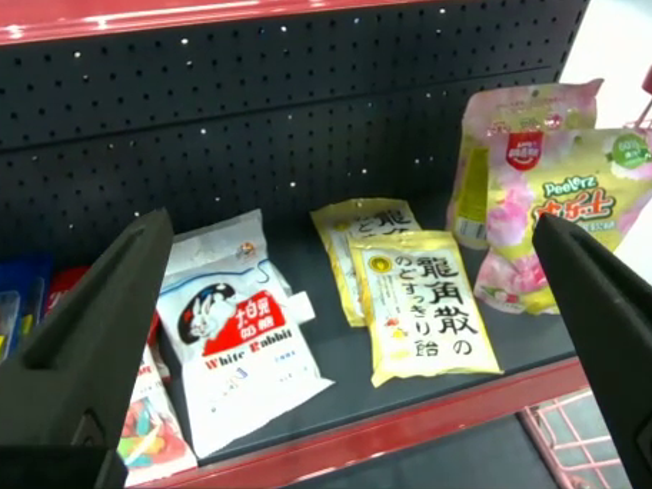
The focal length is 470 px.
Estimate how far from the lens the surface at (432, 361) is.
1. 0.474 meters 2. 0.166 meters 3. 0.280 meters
1
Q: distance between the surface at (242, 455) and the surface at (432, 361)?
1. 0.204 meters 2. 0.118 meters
1
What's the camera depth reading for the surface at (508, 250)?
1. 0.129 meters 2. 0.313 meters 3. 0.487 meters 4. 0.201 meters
3
